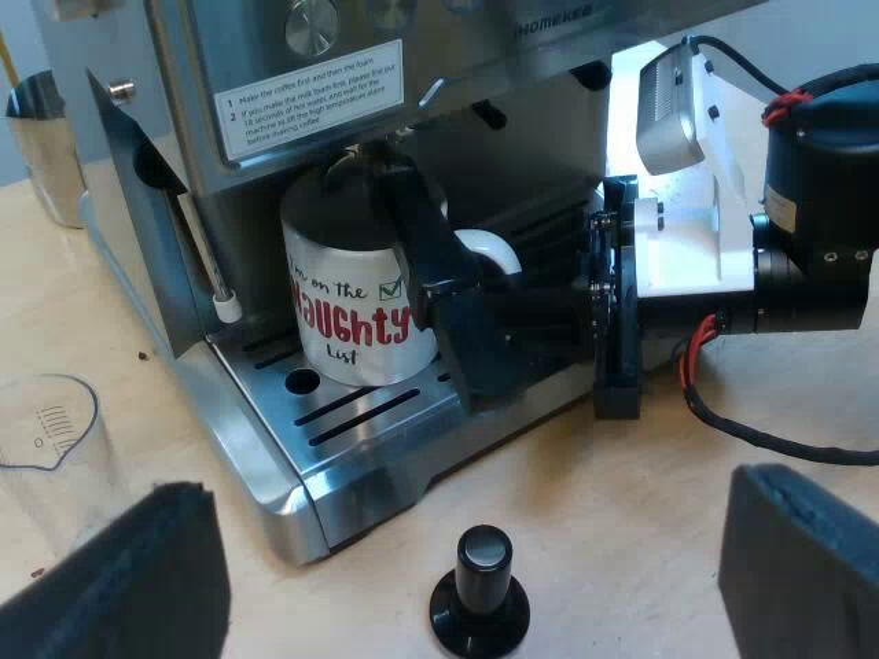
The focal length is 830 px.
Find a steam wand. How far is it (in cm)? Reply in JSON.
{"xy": [212, 261], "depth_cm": 41.9}
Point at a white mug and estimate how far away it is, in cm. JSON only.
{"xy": [349, 297], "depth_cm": 40.1}
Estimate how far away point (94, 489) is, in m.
0.371
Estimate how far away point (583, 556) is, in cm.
44.2
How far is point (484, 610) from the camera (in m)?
0.390
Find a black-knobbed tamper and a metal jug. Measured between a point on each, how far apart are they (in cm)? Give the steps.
Black-knobbed tamper: pixel (480, 589), depth ≈ 37.3 cm
Metal jug: pixel (50, 143), depth ≈ 56.4 cm
Difference in the image plane ≈ 37.5 cm
Depth difference = 56.4 - 37.3 = 19.1 cm
Straight-line distance = √(difference in the image plane² + depth difference²) = √(37.5² + 19.1²) = 42.1 cm
